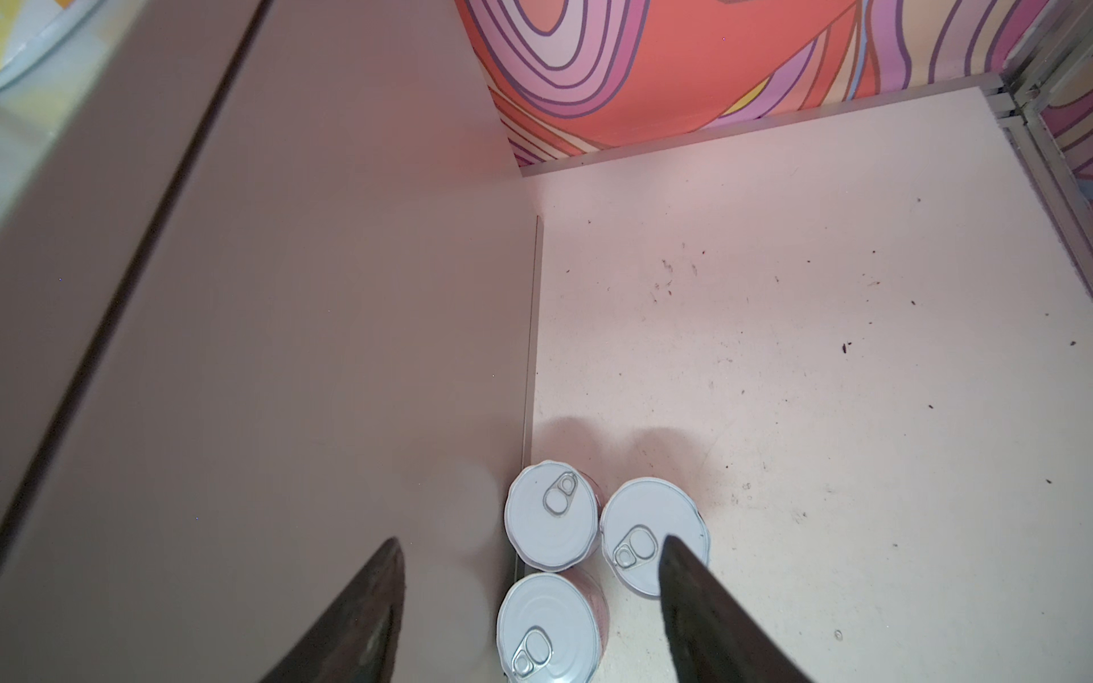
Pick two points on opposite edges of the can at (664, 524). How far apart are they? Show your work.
Real size ≈ 7.4 cm
Edge pixels: (607, 562), (695, 504)
Size in the image = √((695 - 607)² + (562 - 504)²) = 105 px
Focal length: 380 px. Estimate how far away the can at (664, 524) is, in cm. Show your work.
Distance = focal length · real size / size in the image = 380 · 7.4 / 105 = 26.8 cm
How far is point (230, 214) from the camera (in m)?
0.11
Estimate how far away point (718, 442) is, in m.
0.34
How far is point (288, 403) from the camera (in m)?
0.13
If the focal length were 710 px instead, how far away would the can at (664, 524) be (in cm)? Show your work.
Distance = focal length · real size / size in the image = 710 · 7.4 / 105 = 50.0 cm
